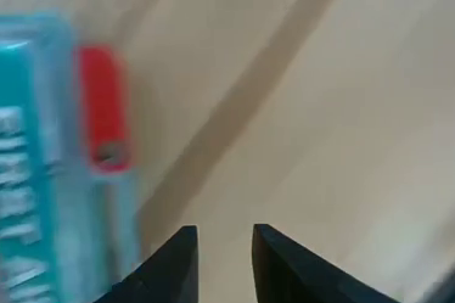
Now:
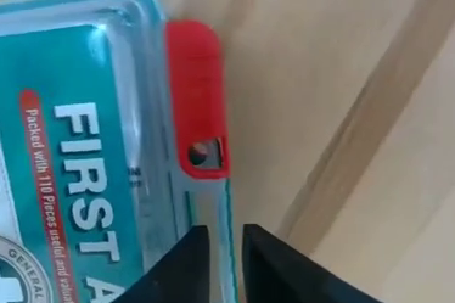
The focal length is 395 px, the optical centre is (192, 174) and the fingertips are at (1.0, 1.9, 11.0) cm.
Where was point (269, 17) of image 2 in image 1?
[148, 43]
